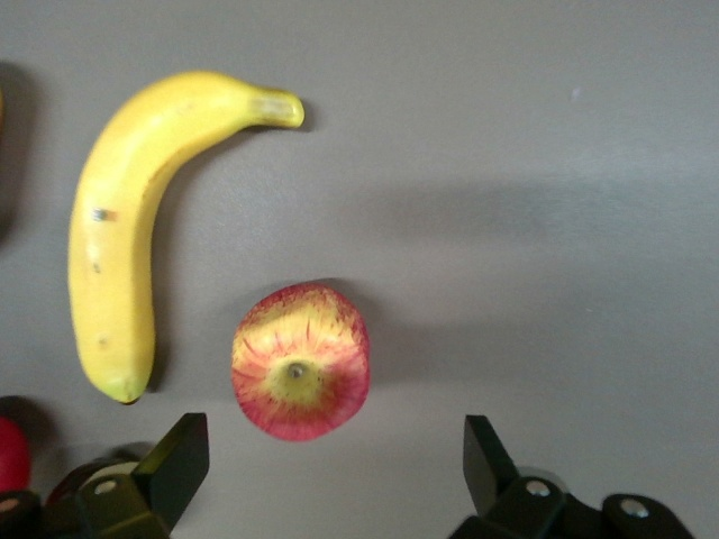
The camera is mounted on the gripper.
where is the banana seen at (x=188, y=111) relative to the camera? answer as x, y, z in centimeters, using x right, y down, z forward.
[-8.3, -7.7, 20.6]

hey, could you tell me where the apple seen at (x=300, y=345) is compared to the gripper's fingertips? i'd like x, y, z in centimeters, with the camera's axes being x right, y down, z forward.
[-1.7, -3.1, 2.5]

